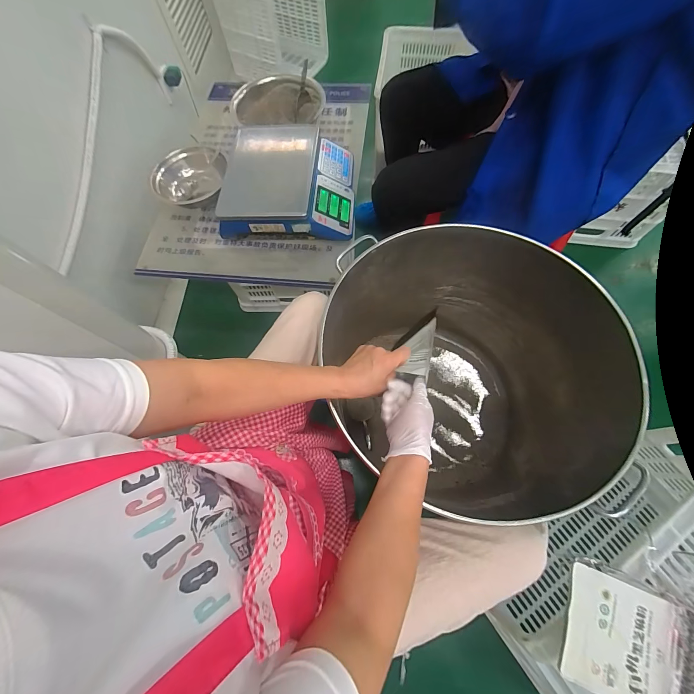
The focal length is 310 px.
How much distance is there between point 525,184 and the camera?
660 mm

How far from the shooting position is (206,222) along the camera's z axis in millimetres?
844

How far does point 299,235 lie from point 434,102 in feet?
1.573

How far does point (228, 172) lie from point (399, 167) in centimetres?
44.8

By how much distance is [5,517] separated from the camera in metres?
0.159

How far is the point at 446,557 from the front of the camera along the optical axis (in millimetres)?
439

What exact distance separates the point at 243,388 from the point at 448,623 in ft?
1.381

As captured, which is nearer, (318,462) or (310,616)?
(310,616)

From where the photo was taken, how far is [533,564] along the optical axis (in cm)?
42.3

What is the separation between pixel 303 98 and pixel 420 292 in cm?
63.0

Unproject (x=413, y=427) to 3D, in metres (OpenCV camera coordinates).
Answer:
(0.096, 0.116, 0.440)

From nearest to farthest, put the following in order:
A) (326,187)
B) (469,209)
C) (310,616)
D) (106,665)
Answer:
(106,665)
(310,616)
(469,209)
(326,187)

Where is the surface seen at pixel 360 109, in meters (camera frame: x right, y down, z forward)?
(0.044, -0.753, 0.980)

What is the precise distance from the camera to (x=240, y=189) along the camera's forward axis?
2.679 feet

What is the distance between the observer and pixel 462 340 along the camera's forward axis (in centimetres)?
102.0

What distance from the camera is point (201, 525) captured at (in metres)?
0.247

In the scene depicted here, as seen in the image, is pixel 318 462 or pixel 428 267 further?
pixel 428 267

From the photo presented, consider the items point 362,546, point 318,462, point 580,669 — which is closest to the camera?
point 362,546

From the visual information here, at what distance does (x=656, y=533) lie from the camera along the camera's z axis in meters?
0.494

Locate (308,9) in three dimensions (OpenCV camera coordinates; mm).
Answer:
(-199, -1747, 1598)

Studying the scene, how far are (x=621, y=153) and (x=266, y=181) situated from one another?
2.540 ft

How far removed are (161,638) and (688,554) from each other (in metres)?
0.736
